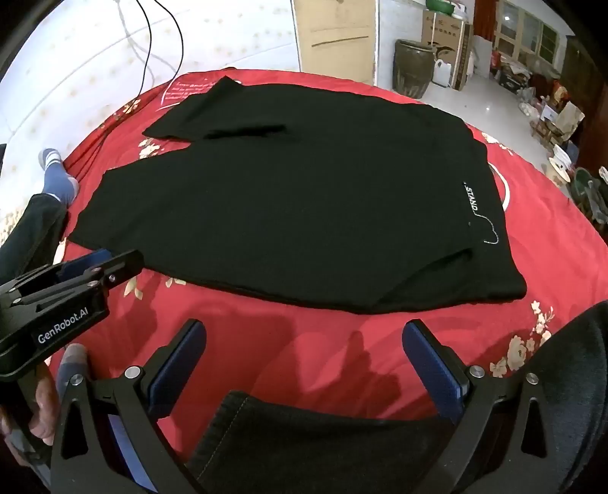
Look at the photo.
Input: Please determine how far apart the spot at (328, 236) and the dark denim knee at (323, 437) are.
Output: approximately 15.2 centimeters
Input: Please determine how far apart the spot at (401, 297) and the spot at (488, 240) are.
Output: approximately 11.1 centimeters
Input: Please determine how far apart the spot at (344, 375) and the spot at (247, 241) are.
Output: approximately 13.4 centimeters
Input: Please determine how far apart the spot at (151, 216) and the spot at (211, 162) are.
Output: approximately 10.0 centimeters
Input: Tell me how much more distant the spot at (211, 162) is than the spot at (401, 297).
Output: approximately 9.8 centimeters
